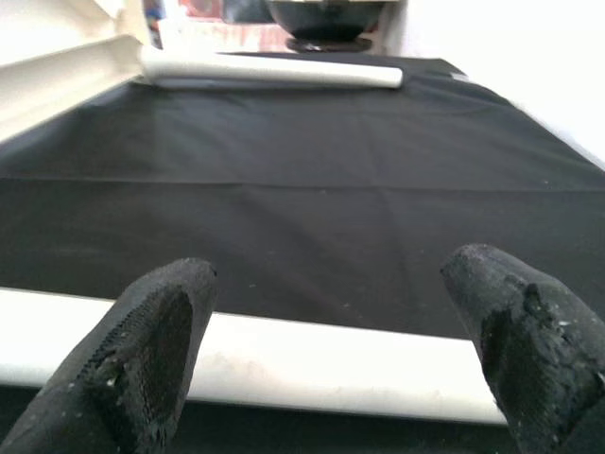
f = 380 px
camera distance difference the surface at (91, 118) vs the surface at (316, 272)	23.9 centimetres.
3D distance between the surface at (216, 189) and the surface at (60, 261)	13.7 centimetres.
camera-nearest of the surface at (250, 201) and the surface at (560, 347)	The surface at (560, 347).
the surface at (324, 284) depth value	24.7 centimetres.
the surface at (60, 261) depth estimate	26.4 centimetres.
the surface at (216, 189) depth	35.3 centimetres.
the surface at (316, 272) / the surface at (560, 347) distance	19.7 centimetres.
